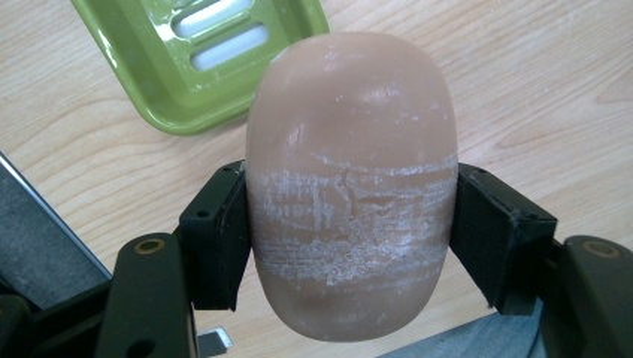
[request] Can you tell if point (90, 187) is closer to the camera than point (415, 218)?
[reply] no
[request] Compute the depth of point (141, 282) in camera coordinates. Round it.
[reply] around 6 cm
[request] How much more distant from the viewpoint is point (154, 188) than the tan soap bar at (351, 185)? Round it.
[reply] around 13 cm
[request] Between point (41, 187) and point (332, 151), what's closest to the camera?
[reply] point (332, 151)
